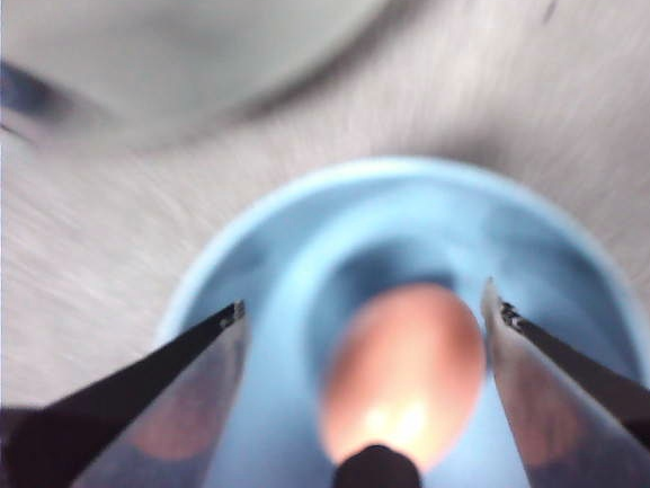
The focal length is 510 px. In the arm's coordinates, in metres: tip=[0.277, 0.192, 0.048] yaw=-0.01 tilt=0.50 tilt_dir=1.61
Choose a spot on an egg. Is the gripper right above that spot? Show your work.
Egg: pixel (406, 370)
Spot straight below the gripper: (369, 312)
Offset right in the picture ≈ 0.010 m
Offset up in the picture ≈ -0.015 m
Picture right, in the arm's axes = (cos(yaw), sin(yaw)) = (cos(-0.01), sin(-0.01)) = (1.000, -0.010)
Picture up, in the arm's axes = (-sin(yaw), cos(yaw)) = (0.010, 1.000)
Move = offset right × picture right + offset up × picture up = 0.010 × (1.000, -0.010) + (-0.015) × (0.010, 1.000) = (0.010, -0.015) m
Target = tip + move = (0.277, 0.192) + (0.010, -0.015) = (0.287, 0.177) m
Distance to move = √(0.010² + (-0.015)²) = 0.018 m
Lined up (within 0.02 m)? 0.018 < 0.02, so yes
